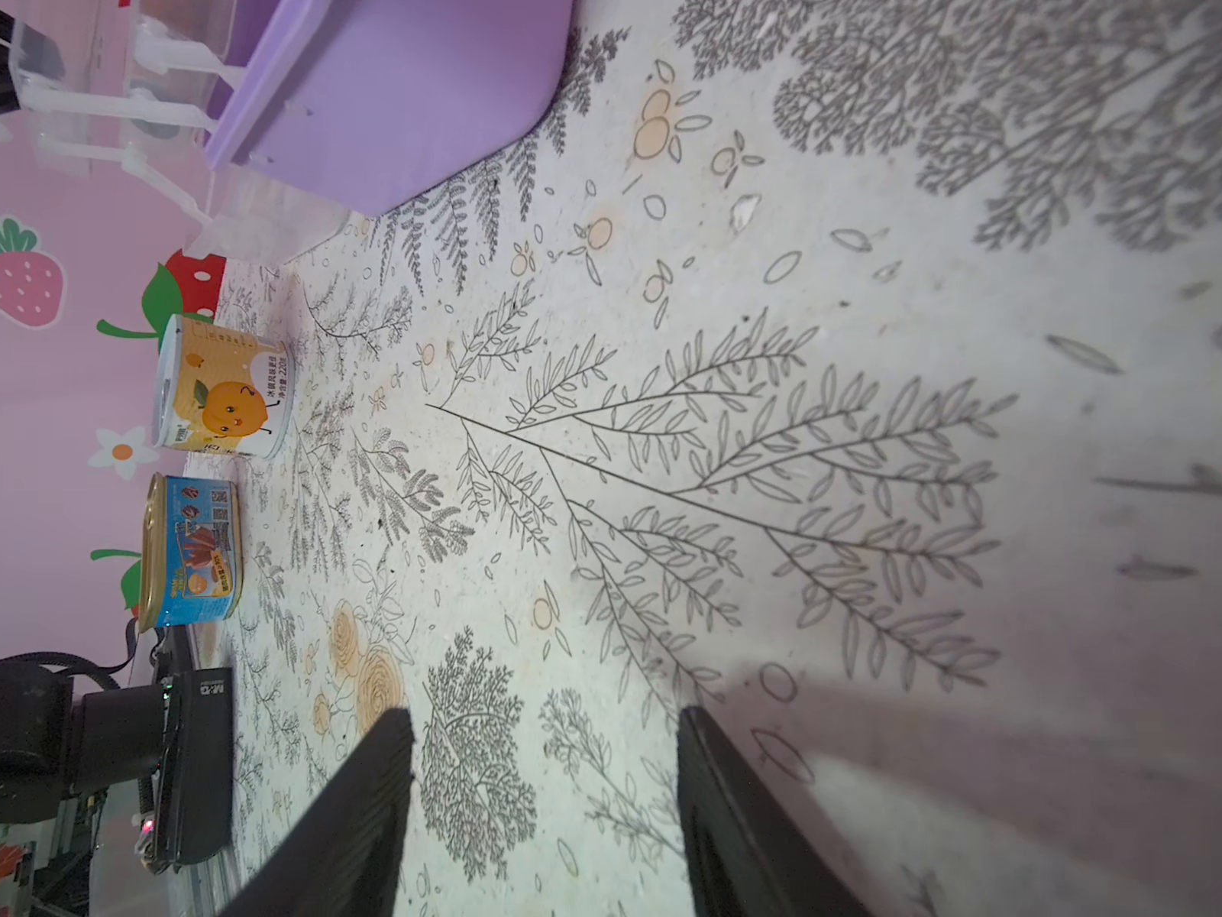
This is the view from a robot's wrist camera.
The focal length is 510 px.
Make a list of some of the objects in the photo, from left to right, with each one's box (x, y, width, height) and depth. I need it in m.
blue and gold can: [139, 474, 104, 155], 0.340 m
orange and white can: [155, 315, 139, 142], 0.294 m
purple plastic bin: [205, 0, 367, 216], 0.164 m

